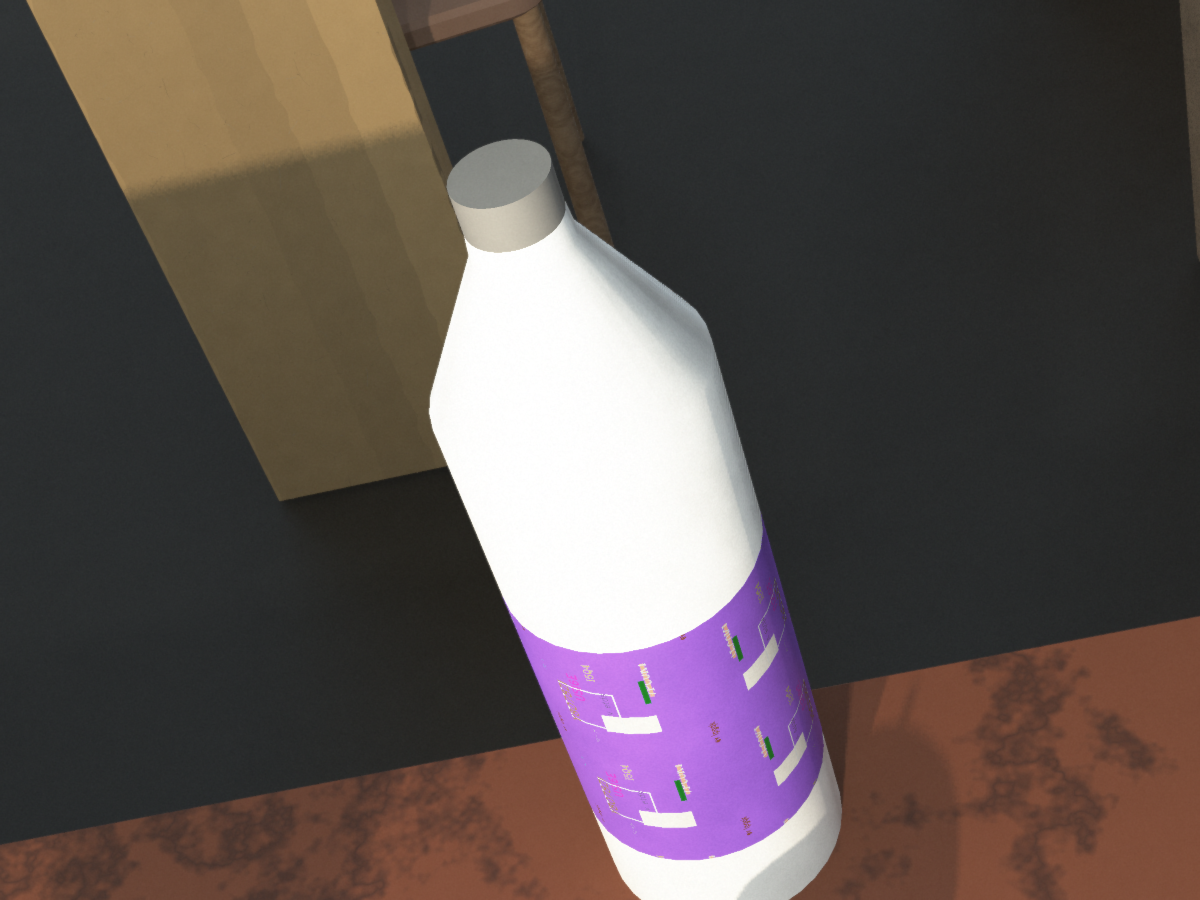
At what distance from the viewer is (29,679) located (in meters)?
2.225

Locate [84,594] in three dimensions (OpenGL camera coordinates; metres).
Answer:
(-0.544, -0.153, -2.294)

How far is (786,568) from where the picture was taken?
2080 millimetres

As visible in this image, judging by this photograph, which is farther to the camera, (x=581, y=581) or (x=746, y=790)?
(x=746, y=790)

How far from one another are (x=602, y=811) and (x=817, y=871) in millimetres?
85

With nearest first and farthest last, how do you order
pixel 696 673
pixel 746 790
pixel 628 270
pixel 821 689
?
pixel 628 270
pixel 696 673
pixel 746 790
pixel 821 689

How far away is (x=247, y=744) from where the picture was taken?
6.856ft

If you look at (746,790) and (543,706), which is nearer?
(746,790)

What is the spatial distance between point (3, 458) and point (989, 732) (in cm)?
187.3

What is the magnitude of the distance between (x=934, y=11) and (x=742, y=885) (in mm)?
2043

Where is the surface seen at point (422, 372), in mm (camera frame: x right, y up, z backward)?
(-179, 78, -2198)

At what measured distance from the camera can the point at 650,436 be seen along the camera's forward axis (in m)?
0.622

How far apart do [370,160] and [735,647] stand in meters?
1.386

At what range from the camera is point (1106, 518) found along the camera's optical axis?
2.026 meters

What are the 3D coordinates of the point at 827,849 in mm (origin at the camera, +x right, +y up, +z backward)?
(82, -145, -786)

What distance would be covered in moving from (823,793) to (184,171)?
137.6 centimetres

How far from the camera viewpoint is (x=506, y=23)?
2870mm

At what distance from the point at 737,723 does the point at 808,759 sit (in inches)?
2.15

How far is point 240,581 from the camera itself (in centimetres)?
225.0

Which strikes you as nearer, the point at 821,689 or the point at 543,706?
the point at 821,689

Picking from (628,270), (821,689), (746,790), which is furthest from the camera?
(821,689)

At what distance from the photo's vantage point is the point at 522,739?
201.1cm

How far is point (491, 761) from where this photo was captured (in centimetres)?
85.9
